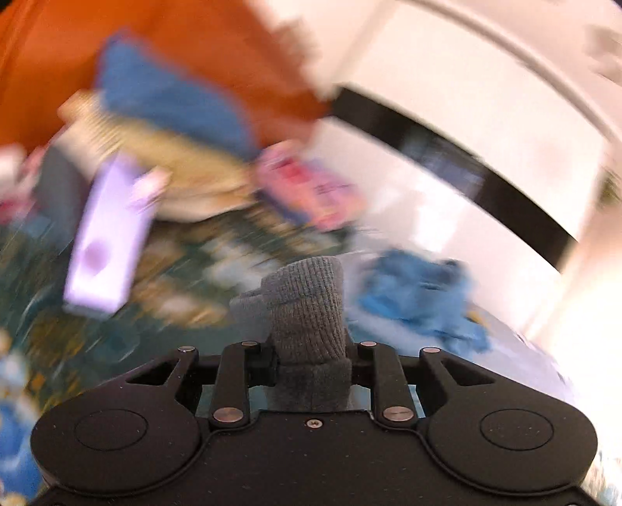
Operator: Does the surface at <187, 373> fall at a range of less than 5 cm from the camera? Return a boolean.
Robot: false
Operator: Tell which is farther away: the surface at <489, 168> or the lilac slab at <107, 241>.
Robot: I'd go with the surface at <489, 168>.
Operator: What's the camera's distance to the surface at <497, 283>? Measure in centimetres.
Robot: It's about 176.2 cm away.
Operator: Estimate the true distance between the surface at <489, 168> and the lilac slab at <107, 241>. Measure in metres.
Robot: I get 2.056 m.
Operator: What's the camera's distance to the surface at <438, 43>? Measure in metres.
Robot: Roughly 1.524 m from the viewpoint.
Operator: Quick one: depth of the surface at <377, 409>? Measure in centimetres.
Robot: It's roughly 6.3 cm from the lens.
